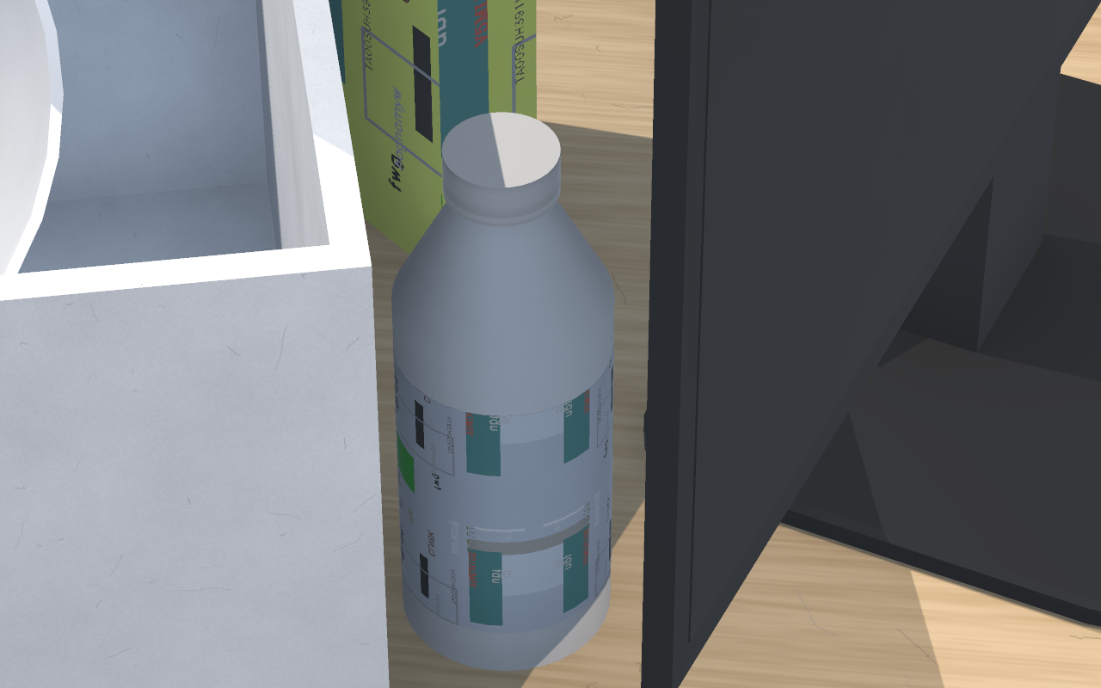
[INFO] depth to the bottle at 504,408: 1.018 m
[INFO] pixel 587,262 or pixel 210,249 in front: pixel 587,262
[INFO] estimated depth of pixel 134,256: 1.208 m
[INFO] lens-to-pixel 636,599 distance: 1.105 m
